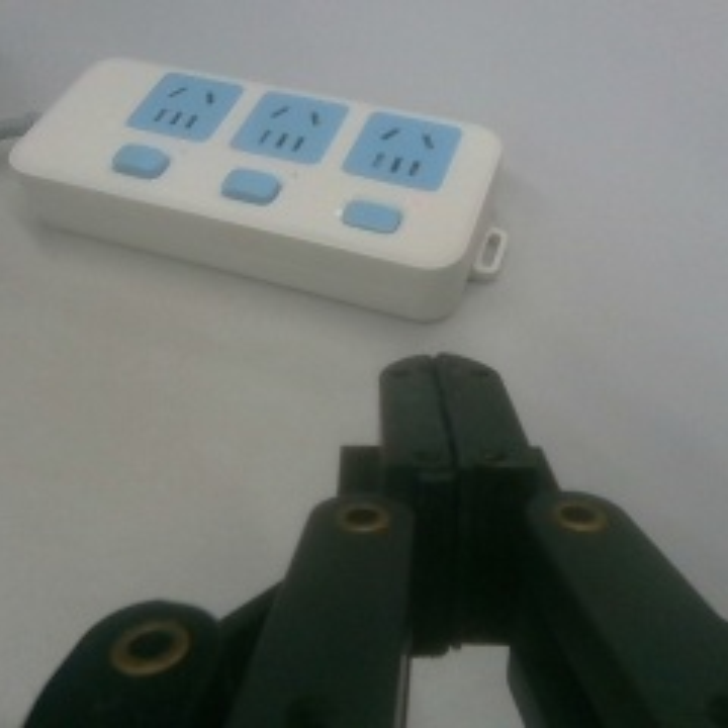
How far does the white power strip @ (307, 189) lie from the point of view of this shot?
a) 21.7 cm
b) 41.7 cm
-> a
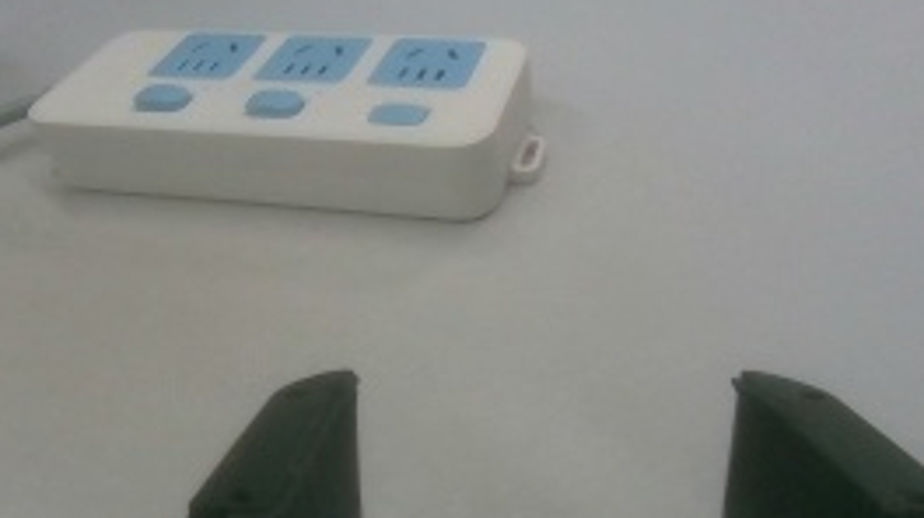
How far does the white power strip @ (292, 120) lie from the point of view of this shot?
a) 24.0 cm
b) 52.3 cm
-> a
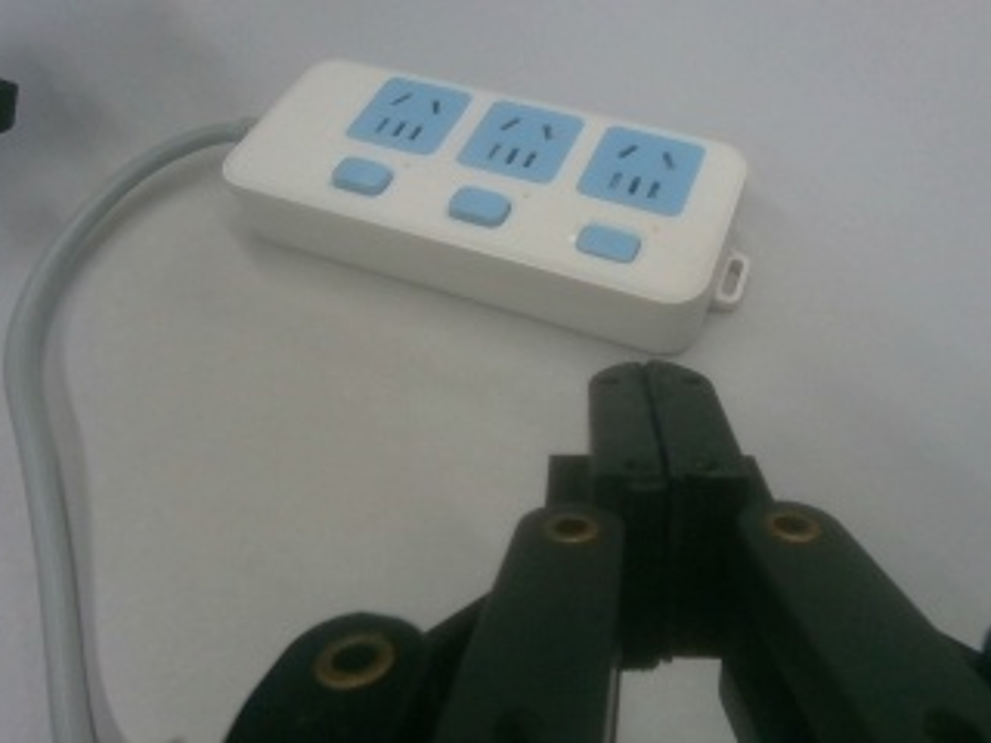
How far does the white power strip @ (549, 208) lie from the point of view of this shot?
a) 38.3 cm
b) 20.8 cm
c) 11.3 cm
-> b
